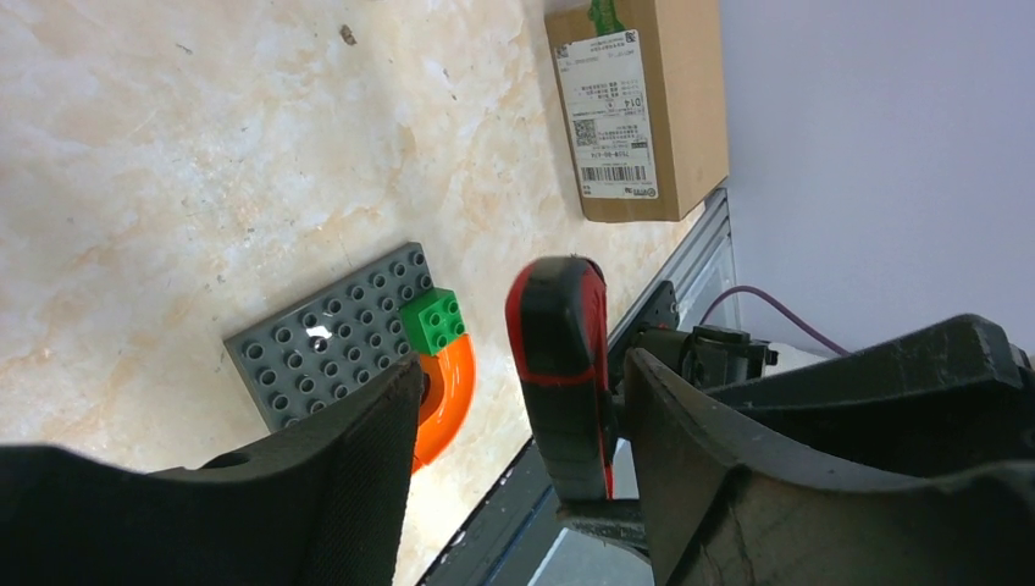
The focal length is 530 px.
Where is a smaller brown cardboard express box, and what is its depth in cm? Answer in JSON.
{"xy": [637, 48], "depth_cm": 38.5}
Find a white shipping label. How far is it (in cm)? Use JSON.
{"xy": [598, 61], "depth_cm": 40.8}
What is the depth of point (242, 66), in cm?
25.3
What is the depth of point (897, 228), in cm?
65.5
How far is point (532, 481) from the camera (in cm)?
47.9
